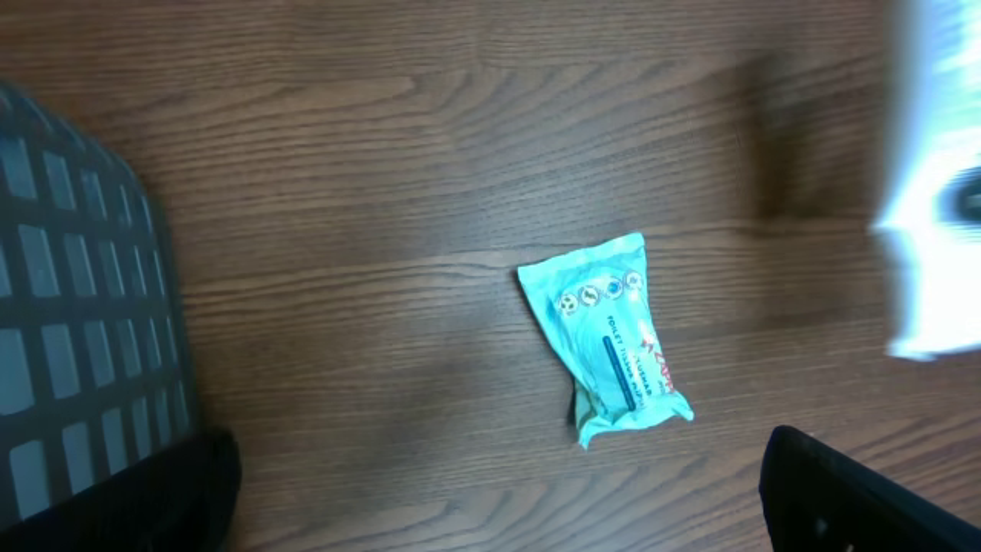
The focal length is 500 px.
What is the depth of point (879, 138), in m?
0.37
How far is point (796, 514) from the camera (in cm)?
7.6
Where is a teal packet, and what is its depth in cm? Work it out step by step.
Location: (584, 285)
Edge pixels: (578, 250), (630, 429)
Apparent span = √((630 - 578)² + (429 - 250)²) = 186 px
Physical span ≈ 12.0 cm
Depth = focal length × physical span / apparent span = 500 × 12.0 / 186 = 32.3 cm
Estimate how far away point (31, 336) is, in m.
0.17
